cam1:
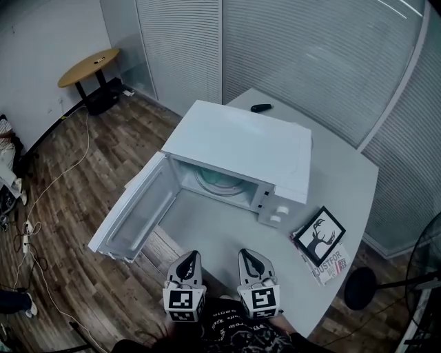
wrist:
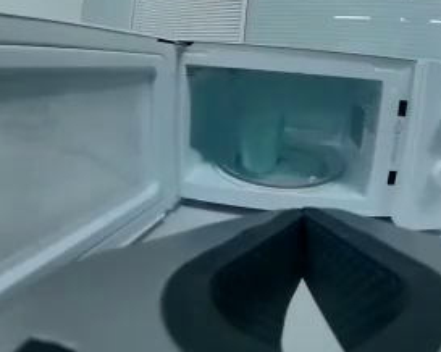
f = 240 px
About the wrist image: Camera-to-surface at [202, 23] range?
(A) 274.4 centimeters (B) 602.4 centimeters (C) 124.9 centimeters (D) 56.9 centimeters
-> C
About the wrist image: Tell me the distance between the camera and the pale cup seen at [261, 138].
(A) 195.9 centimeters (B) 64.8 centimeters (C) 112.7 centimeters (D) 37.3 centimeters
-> D
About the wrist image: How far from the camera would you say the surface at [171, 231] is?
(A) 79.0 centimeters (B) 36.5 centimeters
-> B
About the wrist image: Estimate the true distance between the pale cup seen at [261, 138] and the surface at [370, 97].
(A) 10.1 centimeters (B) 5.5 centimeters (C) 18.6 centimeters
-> C
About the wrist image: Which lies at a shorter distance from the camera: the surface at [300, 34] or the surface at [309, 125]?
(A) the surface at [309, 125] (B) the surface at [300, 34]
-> A
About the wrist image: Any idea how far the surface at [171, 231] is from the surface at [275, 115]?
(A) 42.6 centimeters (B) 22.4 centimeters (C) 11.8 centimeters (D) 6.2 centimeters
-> B
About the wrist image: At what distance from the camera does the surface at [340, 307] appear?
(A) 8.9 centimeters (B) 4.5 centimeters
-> A
